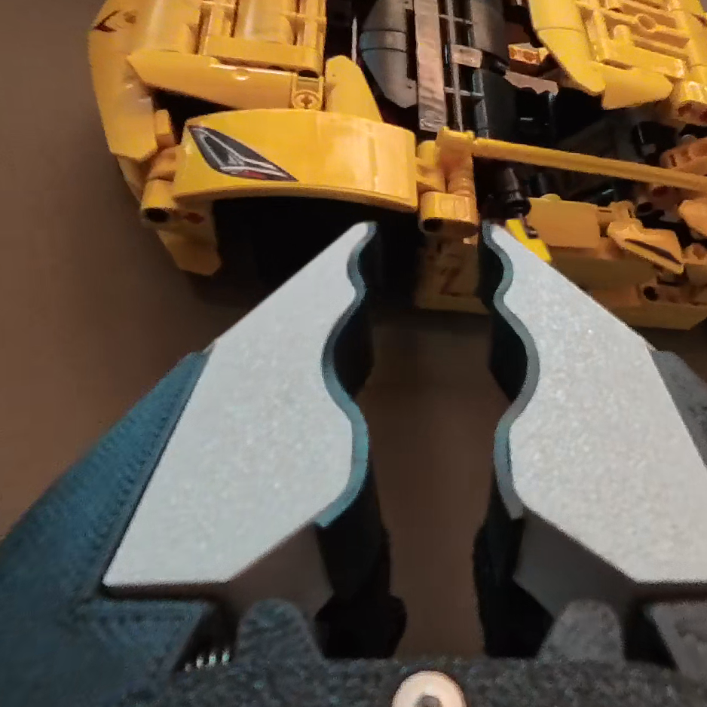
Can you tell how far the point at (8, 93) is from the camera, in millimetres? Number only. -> 188
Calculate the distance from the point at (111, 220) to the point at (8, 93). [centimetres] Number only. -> 5.2
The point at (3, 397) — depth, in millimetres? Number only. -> 156
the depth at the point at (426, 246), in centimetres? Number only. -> 15.9
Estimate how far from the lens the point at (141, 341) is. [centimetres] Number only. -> 16.7
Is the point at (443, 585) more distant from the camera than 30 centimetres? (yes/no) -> no
